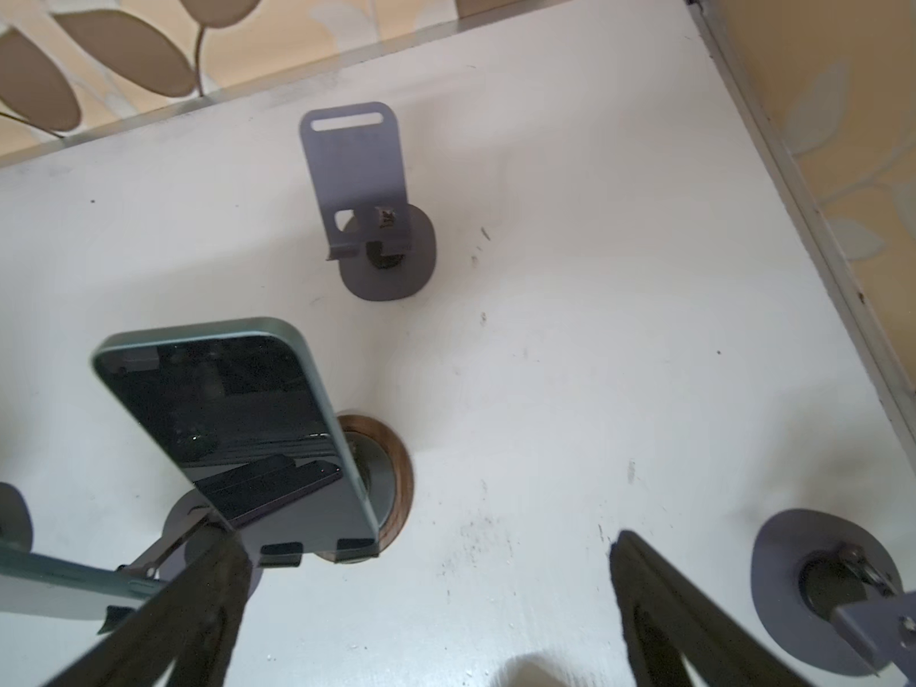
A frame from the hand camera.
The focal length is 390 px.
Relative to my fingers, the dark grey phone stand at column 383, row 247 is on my left.
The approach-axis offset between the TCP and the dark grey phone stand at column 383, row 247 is 19.6 centimeters.
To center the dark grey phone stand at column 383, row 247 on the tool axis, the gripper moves 2.8 centimeters left and 2.3 centimeters up.
